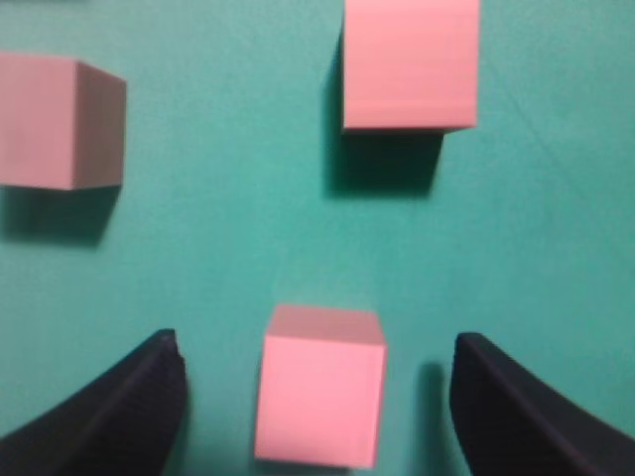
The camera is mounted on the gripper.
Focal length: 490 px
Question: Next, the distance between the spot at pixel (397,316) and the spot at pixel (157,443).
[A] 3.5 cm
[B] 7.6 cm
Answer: B

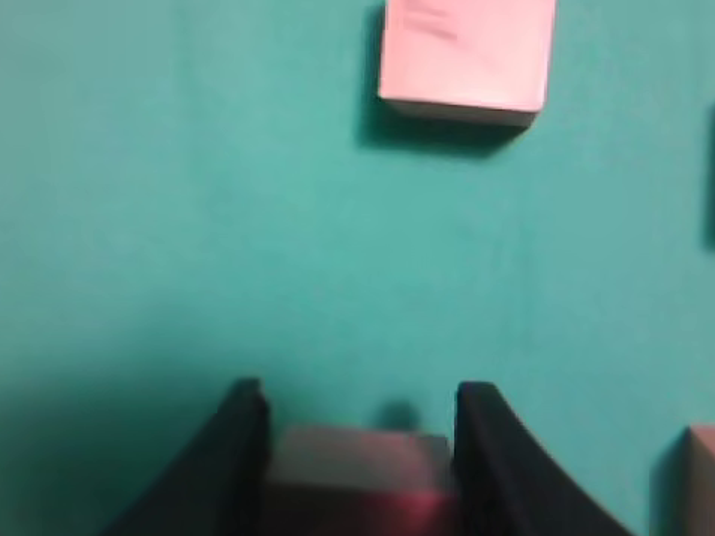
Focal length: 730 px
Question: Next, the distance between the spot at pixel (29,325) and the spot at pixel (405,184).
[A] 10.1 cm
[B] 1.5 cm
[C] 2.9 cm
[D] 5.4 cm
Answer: A

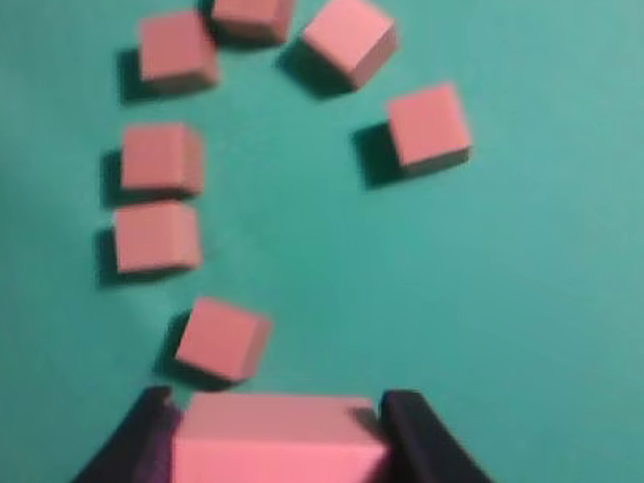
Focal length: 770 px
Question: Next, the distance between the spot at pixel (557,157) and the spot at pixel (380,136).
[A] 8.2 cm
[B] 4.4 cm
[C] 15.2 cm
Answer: A

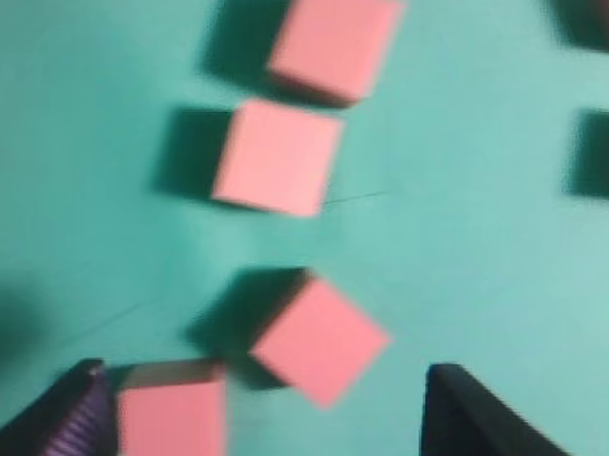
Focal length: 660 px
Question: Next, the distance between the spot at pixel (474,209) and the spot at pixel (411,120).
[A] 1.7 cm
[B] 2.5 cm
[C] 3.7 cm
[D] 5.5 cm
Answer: C

